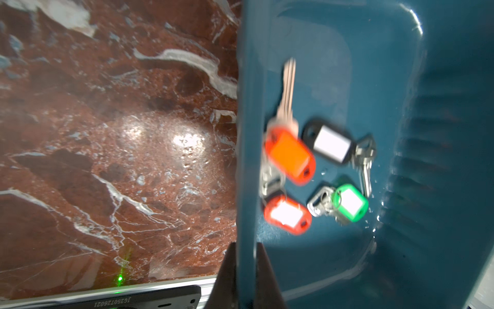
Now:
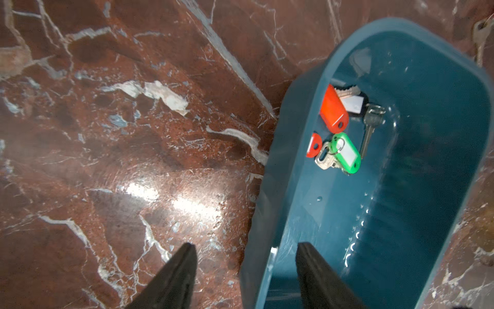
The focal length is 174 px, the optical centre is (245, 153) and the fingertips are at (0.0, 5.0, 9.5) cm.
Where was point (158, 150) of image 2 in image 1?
[77, 95]
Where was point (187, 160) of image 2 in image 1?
[124, 104]
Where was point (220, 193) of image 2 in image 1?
[182, 139]
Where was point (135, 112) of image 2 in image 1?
[11, 39]
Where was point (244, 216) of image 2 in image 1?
[217, 160]
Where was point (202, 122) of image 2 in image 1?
[125, 44]
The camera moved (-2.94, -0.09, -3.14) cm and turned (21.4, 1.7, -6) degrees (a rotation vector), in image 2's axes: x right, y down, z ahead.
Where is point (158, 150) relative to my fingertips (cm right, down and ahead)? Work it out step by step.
Same point in image 1: (77, 95)
Lens distortion: small
Without the rotation = (77, 95) rotated by (-21.4, -1.7, 6) degrees = (82, 145)
Shift in x = 82 − 158 = -76 px
Pixels from centre = 82 − 245 = -163 px
Depth = (focal length × move right − pixels from centre × move ahead) / shift = (174 × (-2.94) − (-163) × (-3.14)) / (-76) = (-511.56 − 511.82) / (-76) = -1023.38 / (-76) = 13.5 cm
Right of the camera = (x − centre x) × depth / focal length = (158 − 245) × 13.5 / 174 = -6.8 cm
Down from the camera = (y − centre y) × depth / focal length = (150 − 153) × 13.5 / 174 = -0.2 cm
Offset = (right, down, depth) − fingertips = (-6.8, -0.2, 13.5) − (0.0, 5.0, 9.5) = (-6.8, -5.2, 4.0) cm
Is that point where the fingertips would close? no
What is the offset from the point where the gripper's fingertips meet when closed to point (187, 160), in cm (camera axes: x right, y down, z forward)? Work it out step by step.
Same point in image 1: (124, 104)
Lens distortion: small
Without the rotation = (124, 104) rotated by (-21.4, -1.7, 6) degrees = (124, 158)
Shift in x = 124 − 187 = -63 px
Pixels from centre = 124 − 245 = -121 px
Depth = (focal length × move right − pixels from centre × move ahead) / shift = (174 × (-2.94) − (-121) × (-3.14)) / (-63) = (-511.56 − 379.94) / (-63) = -891.5 / (-63) = 14.2 cm
Right of the camera = (x − centre x) × depth / focal length = (187 − 245) × 14.2 / 174 = -4.7 cm
Down from the camera = (y − centre y) × depth / focal length = (160 − 153) × 14.2 / 174 = 0.6 cm
Offset = (right, down, depth) − fingertips = (-4.7, 0.6, 14.2) − (0.0, 5.0, 9.5) = (-4.7, -4.4, 4.7) cm
Is that point where the fingertips would close? no
